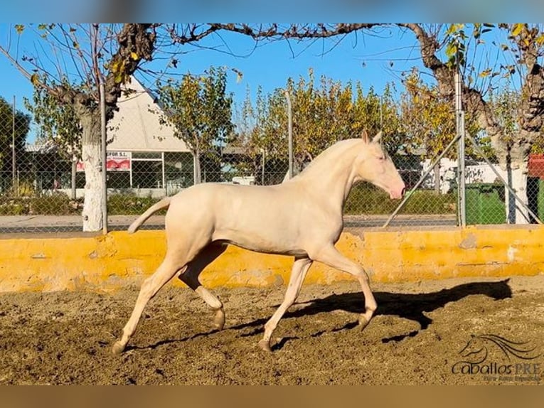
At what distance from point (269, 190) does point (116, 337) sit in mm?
1953

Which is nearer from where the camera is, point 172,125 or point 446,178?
point 446,178

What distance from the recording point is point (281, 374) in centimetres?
426

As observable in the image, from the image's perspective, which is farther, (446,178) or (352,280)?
(446,178)

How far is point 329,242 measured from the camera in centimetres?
497

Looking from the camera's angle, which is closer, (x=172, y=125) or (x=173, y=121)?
(x=173, y=121)

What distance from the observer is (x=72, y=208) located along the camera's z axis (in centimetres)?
942

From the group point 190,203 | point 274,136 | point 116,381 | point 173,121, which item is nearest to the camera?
point 116,381

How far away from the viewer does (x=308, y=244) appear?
4.96 metres

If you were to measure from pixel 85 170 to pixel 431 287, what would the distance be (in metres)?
4.96

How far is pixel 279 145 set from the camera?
36.3 ft

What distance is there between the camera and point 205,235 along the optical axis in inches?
188

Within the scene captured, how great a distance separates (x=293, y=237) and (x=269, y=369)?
3.67 feet

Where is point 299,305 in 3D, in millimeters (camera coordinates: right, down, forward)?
(314, 1176, 6844)

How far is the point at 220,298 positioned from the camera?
23.5 ft

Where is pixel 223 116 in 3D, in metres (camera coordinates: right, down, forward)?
(-0.99, -1.80, 12.08)

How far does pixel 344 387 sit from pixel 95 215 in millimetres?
5192

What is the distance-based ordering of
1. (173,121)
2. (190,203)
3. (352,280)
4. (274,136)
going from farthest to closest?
(274,136) > (173,121) > (352,280) > (190,203)

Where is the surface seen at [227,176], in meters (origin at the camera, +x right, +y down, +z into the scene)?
(-0.62, -0.39, 8.32)

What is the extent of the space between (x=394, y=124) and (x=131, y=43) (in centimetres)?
2429

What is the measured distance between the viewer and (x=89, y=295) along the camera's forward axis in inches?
284

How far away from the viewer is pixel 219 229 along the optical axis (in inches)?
191

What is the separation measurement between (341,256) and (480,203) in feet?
22.9
